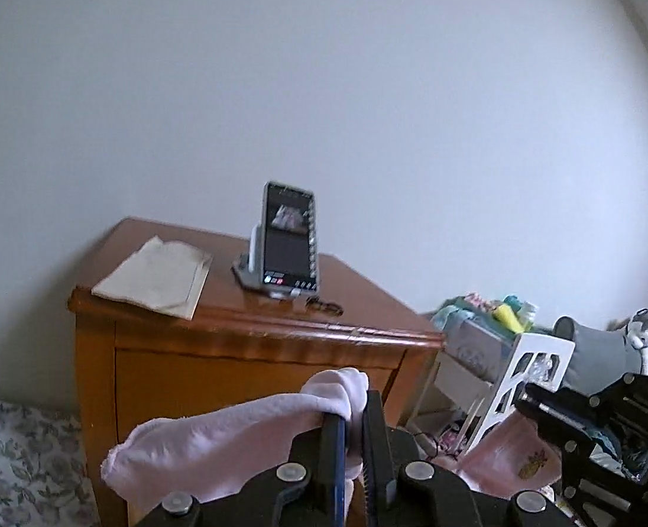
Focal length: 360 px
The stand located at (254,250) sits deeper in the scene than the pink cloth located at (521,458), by 266 millimeters.
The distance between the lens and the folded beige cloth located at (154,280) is 363 millimeters.
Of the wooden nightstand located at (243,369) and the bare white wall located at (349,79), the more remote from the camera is the bare white wall.
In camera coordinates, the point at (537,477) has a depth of 166 millimeters.
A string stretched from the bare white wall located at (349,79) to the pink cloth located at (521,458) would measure 776 millimeters.
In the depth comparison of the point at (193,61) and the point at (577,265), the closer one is the point at (193,61).
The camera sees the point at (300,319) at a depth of 402 millimeters.
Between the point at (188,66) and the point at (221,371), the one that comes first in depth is the point at (221,371).
